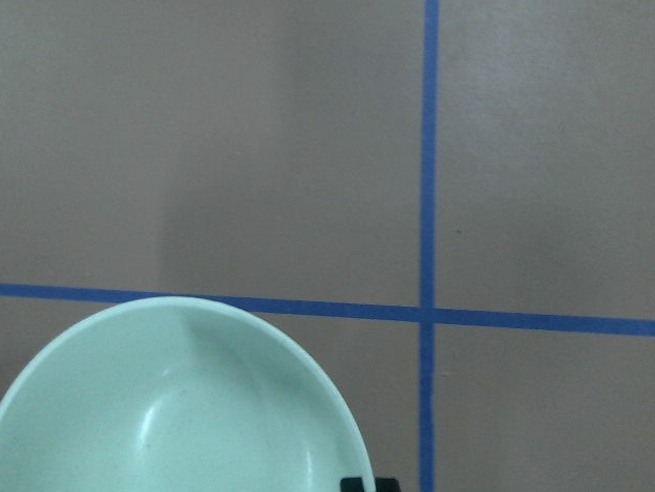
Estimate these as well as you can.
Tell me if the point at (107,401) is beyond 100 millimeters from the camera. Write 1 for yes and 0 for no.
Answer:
1
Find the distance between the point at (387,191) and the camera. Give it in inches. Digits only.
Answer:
14.4
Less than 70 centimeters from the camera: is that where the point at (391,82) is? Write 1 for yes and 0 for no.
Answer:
1
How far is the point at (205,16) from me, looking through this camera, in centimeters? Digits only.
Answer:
41.1
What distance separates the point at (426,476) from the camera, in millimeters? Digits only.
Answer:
340
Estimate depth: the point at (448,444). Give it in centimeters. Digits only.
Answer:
34.0
